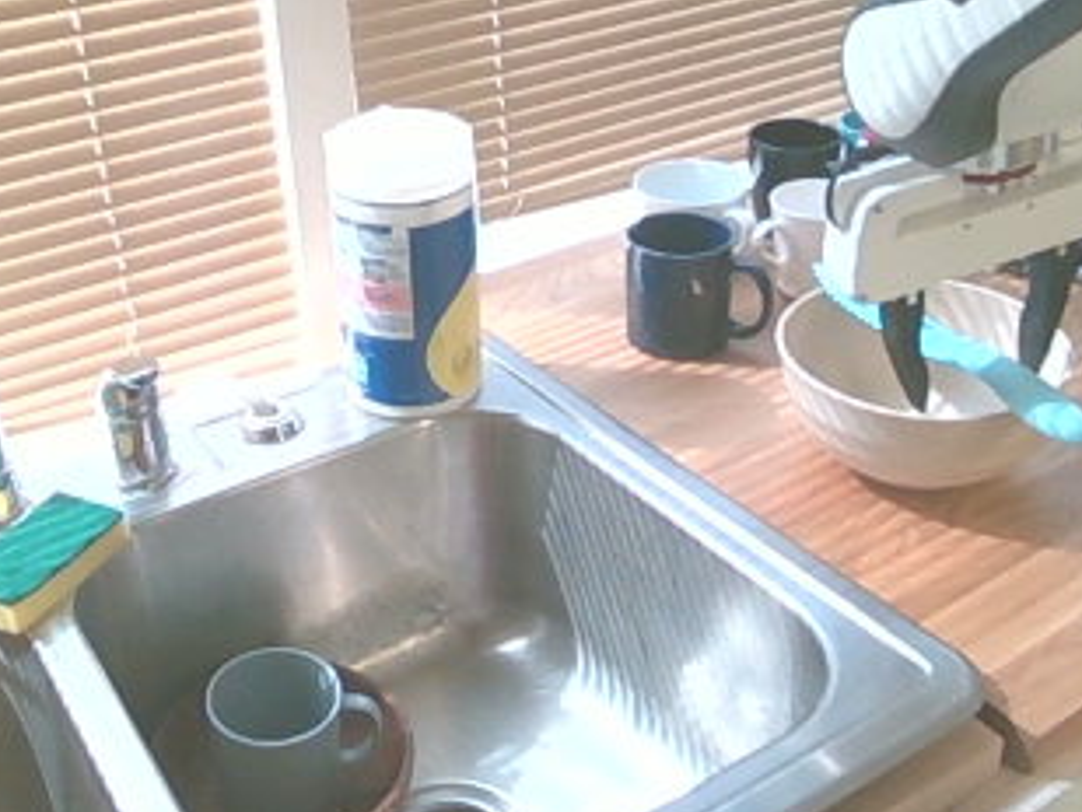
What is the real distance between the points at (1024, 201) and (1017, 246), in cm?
2.9
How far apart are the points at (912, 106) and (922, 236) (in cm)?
18.2
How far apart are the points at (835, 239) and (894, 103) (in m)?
0.169
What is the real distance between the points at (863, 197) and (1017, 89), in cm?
16.5
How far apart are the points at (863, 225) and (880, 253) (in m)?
0.024
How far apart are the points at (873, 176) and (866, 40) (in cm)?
15.4
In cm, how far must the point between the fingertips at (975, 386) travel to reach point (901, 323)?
9.5
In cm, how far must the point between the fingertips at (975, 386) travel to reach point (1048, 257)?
9.8
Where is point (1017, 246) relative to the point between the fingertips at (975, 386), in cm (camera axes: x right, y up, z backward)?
0.3, 9.1, 5.9
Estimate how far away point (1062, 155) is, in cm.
80.2
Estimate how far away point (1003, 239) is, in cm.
82.6
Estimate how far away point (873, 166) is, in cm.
79.6
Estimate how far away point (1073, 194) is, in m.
0.829
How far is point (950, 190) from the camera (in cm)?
80.0
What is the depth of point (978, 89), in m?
0.616
